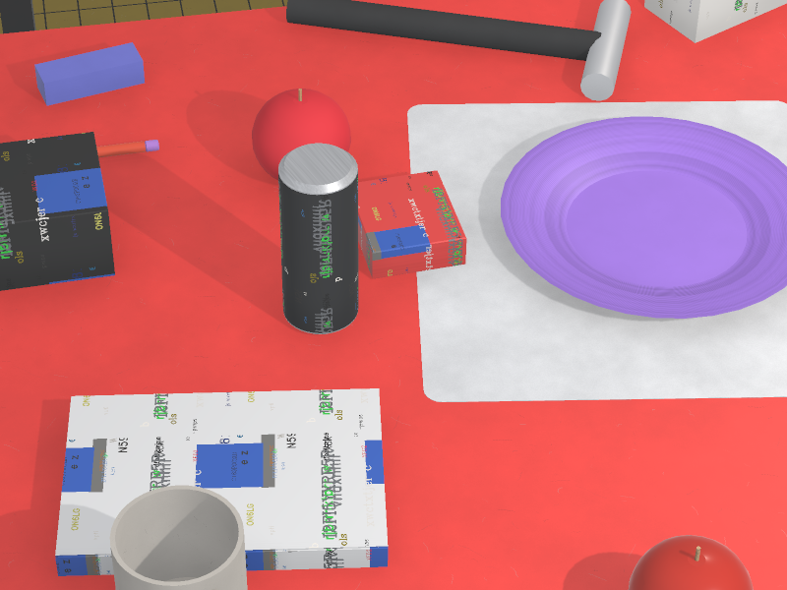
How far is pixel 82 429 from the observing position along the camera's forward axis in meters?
1.355

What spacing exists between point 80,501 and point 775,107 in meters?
0.670

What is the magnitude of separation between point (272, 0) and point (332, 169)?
6.844ft

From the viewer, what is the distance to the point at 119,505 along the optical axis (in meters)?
1.306

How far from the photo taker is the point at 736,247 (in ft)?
4.984

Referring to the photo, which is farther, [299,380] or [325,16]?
[325,16]

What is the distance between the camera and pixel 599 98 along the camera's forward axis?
165.6 centimetres

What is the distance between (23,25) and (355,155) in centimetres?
156.9

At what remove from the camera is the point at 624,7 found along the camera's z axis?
5.623 ft

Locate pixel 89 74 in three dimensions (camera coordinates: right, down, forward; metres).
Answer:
(-0.241, -0.175, 1.643)

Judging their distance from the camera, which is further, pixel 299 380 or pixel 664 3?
pixel 664 3

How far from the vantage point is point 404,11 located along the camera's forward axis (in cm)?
170.4

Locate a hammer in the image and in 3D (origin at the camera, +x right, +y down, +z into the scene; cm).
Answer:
[485, 32], at (7.5, -21.4, 169.2)

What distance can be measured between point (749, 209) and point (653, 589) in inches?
16.85

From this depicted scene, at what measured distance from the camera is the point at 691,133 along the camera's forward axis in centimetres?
160.1

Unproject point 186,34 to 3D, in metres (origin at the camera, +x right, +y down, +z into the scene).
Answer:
(-0.172, -0.216, 1.721)

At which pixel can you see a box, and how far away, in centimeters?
(408, 225), 150.0 centimeters

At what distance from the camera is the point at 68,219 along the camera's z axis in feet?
4.765

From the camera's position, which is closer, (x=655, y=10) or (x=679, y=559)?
(x=679, y=559)
